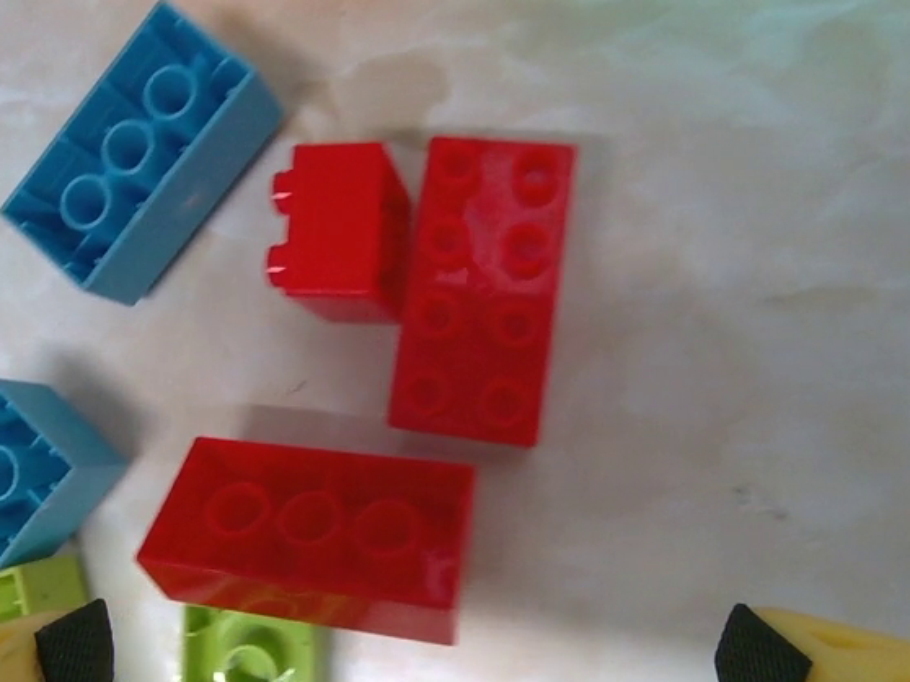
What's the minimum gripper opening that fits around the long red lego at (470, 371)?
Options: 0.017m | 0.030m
0.030m
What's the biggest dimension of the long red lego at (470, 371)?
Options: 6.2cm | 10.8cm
6.2cm
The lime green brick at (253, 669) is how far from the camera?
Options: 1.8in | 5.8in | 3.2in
5.8in
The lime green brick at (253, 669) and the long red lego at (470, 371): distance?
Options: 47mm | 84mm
84mm
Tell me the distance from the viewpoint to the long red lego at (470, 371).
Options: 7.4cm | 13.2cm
13.2cm
